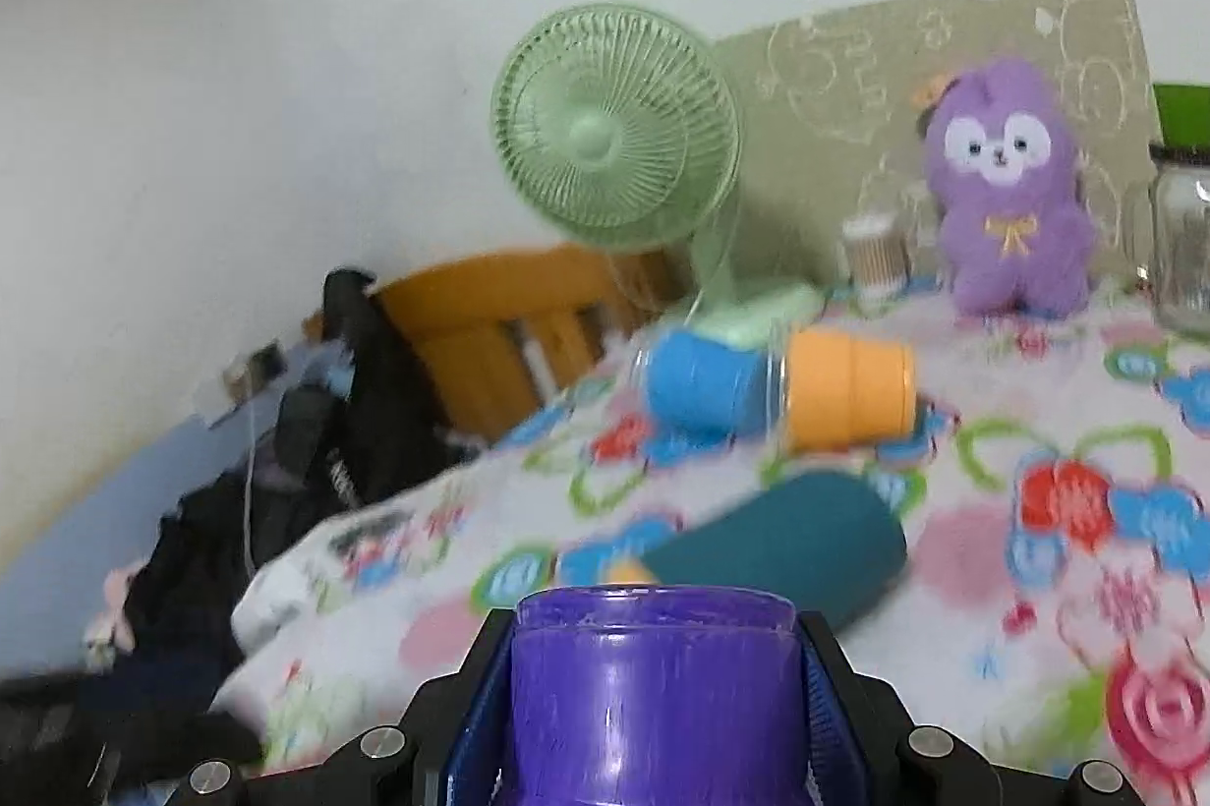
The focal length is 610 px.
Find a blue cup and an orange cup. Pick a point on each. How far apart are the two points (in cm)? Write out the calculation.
Blue cup: pixel (700, 386), depth ≈ 37.0 cm
Orange cup: pixel (847, 390), depth ≈ 30.6 cm
Offset across the image ≈ 7.4 cm
Depth offset = 37.0 − 30.6 = 6.4 cm
Distance = √(offset across the image² + depth offset²) = √(7.4² + 6.4²) = 9.8 cm
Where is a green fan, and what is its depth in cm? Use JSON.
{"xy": [612, 111], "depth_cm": 39.7}
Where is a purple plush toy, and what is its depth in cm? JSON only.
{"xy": [1016, 235], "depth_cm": 38.2}
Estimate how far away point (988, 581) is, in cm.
22.1
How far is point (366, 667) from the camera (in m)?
0.299
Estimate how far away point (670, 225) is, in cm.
46.4
